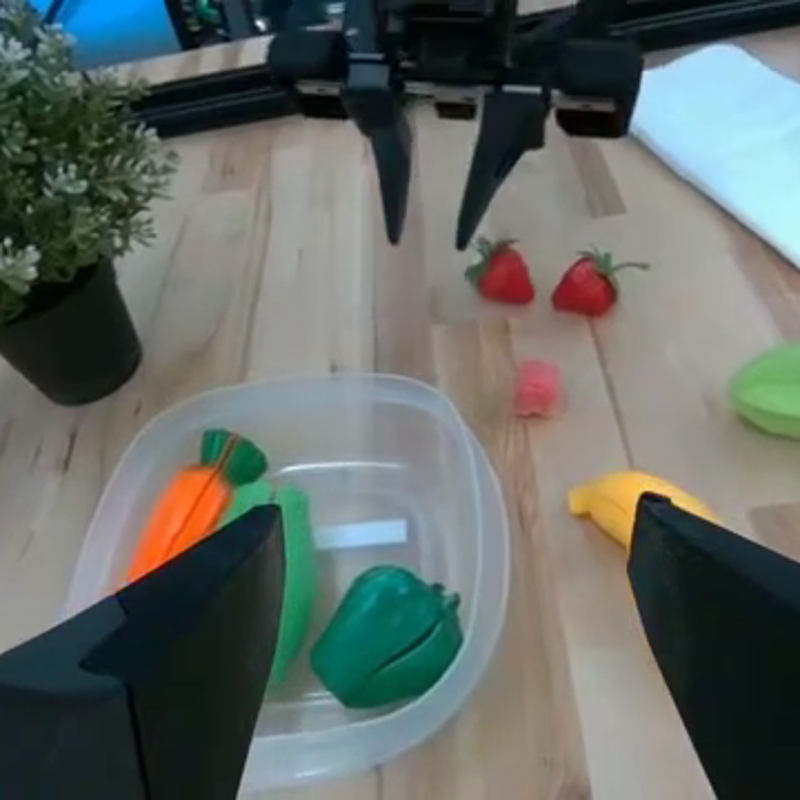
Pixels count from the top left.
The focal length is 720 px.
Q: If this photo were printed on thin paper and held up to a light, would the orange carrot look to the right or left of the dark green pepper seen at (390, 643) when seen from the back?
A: Right.
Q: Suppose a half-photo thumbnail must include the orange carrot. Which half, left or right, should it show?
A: Left.
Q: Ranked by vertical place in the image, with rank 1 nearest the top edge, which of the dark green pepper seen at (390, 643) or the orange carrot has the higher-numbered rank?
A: The dark green pepper.
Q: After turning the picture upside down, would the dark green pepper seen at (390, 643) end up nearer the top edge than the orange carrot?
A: Yes.
